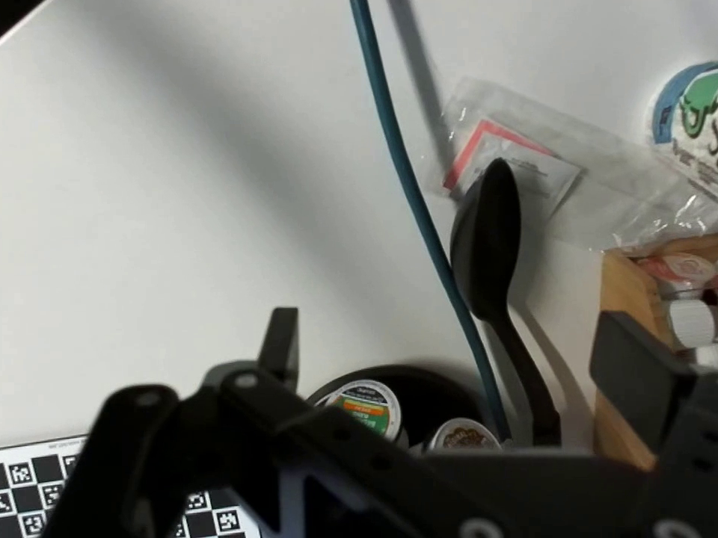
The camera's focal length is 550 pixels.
**Question:** From the camera, how far is the pod carousel at (439, 396)?
A. 53.5 centimetres
B. 37.2 centimetres
**Answer:** B

**Question:** Find the distance between the counter at (158, 247) and the camera.
A. 55.4 centimetres
B. 19.9 centimetres
C. 33.2 centimetres
D. 11.9 centimetres
**Answer:** C

**Question:** i need the depth for the spot at (331, 455)
A. 14.6 centimetres
B. 8.6 centimetres
**Answer:** B

**Question:** How far off is the spot at (224, 51) from whoever took this picture?
A. 28.5 centimetres
B. 16.9 centimetres
C. 10.0 centimetres
**Answer:** A

